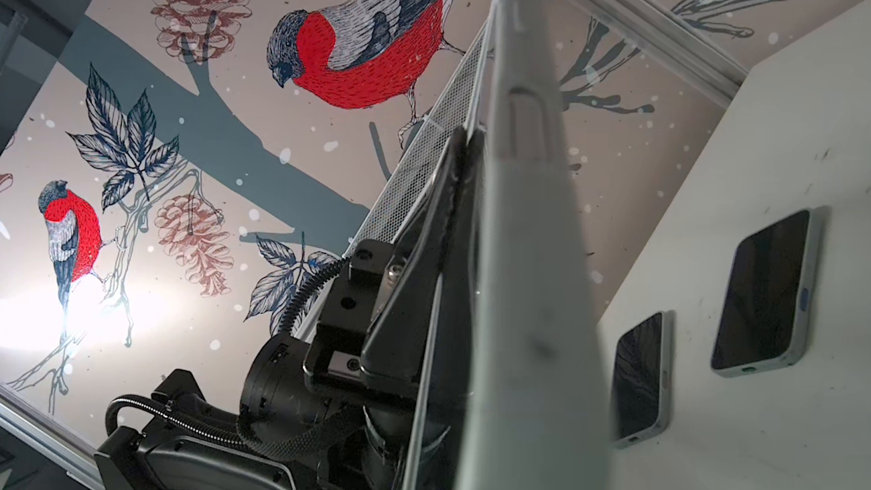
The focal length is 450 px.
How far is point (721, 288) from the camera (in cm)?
46.1
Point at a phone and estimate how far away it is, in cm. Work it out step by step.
Position in the image: (762, 334)
Edge pixels: (728, 285), (813, 298)
Span in pixels = sqrt((813 - 728)^2 + (298 - 285)^2) = 86 px
True span: about 7.2 cm
Depth = focal length * true span / span in pixels = 450 * 7.2 / 86 = 37.7 cm
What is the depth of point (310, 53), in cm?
73.2
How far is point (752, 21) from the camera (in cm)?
61.8
